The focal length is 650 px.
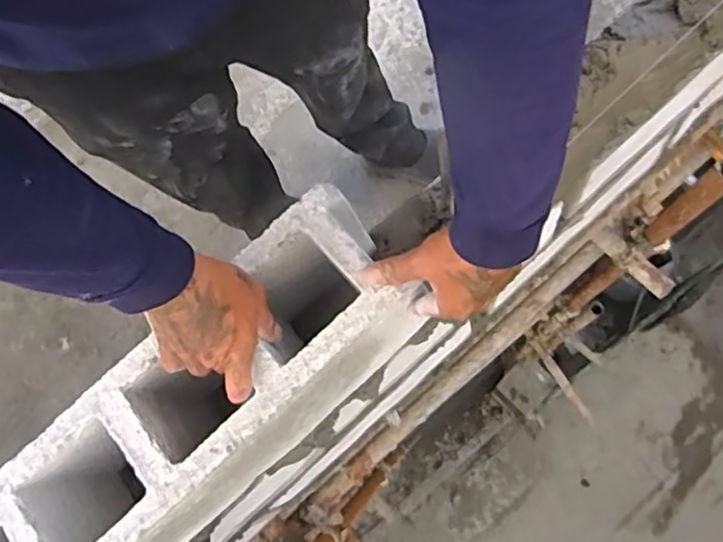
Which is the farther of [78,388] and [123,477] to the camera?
[78,388]

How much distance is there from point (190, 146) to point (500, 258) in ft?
1.40

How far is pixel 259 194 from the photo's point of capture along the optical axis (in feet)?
3.00

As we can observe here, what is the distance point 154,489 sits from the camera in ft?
1.71

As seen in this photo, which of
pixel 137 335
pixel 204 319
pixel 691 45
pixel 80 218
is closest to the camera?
pixel 80 218

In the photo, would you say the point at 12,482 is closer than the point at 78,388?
Yes

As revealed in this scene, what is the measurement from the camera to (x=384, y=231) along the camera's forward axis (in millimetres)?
703

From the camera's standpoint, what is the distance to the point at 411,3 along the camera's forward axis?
1.23 meters

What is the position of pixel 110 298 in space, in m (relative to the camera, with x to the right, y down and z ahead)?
(-0.155, 0.014, 0.409)

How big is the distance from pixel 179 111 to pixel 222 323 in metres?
0.28

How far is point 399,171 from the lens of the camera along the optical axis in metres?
1.16

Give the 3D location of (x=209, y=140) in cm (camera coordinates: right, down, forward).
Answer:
(-17.3, -15.2, 73.4)

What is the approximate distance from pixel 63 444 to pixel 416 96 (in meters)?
0.89

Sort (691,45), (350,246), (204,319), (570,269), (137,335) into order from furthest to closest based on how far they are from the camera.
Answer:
(570,269)
(137,335)
(691,45)
(350,246)
(204,319)

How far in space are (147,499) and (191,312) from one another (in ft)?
0.53

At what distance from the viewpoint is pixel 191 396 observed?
0.67 m

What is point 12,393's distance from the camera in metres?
1.22

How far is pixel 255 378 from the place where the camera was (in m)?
0.52

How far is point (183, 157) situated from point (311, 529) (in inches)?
39.69

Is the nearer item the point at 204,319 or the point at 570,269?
the point at 204,319

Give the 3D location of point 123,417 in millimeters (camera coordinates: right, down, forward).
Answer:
(-189, 113, 538)

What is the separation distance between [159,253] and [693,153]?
135.8 centimetres

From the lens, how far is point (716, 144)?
1.40 meters
